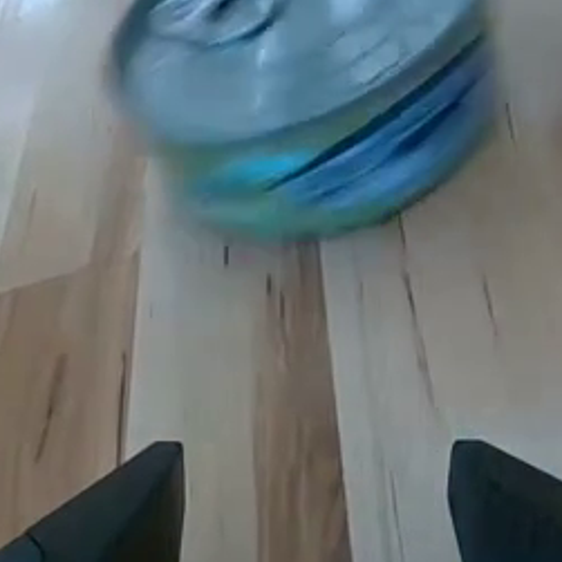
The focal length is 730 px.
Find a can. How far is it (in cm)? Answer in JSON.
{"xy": [303, 68], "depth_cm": 14.3}
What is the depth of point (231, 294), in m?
0.160
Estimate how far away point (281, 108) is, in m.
0.139
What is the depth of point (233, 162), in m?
0.143
